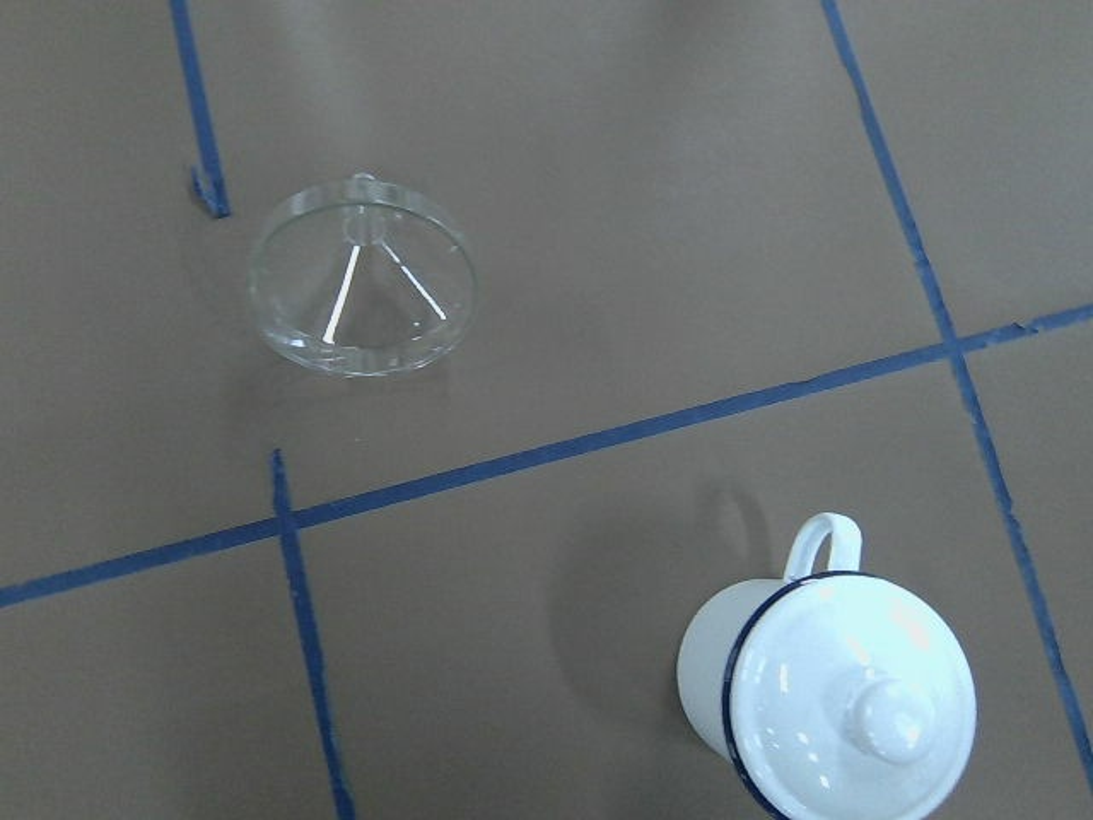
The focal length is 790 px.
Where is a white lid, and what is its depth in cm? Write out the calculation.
Pixel: (851, 692)
Opposite edges: (728, 696), (974, 696)
Apparent size = 974 - 728 = 246 px
Physical size ≈ 10.6 cm
Depth = focal length × physical size / apparent size = 790 × 10.6 / 246 = 34.0 cm
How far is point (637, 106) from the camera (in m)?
0.484
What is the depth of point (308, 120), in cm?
46.0
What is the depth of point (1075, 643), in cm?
45.7
